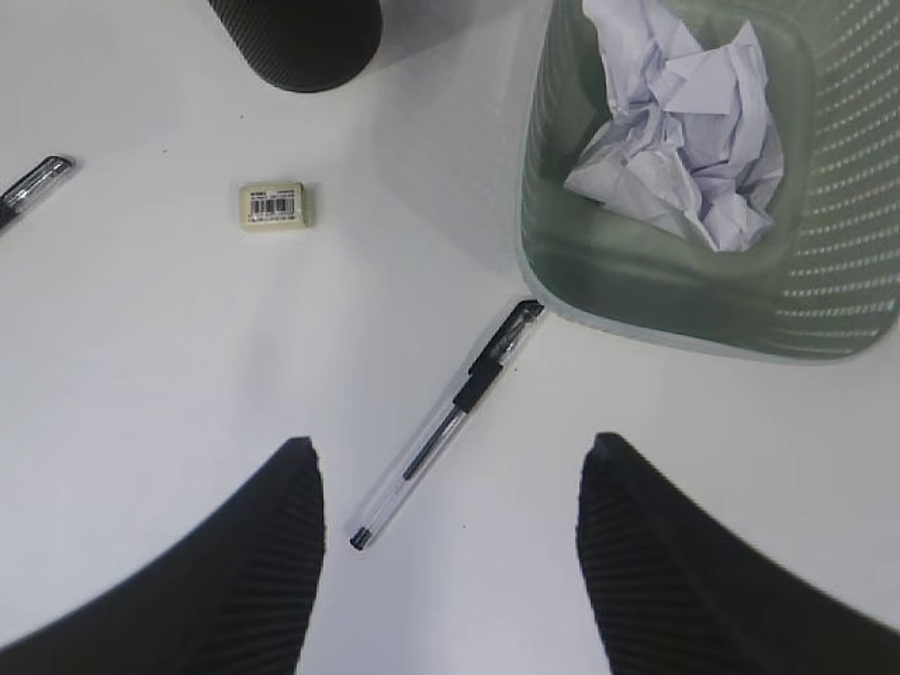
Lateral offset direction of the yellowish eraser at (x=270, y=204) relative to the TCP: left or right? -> Left
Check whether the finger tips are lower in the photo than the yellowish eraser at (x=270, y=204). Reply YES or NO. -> YES
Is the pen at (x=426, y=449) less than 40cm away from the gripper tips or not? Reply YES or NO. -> YES
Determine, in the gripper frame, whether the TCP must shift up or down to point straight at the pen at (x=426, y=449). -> Down
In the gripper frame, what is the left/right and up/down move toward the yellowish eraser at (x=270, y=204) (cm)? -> 8.5cm to the left and 2.4cm down
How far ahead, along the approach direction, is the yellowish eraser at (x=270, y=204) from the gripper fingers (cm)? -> 24.9cm
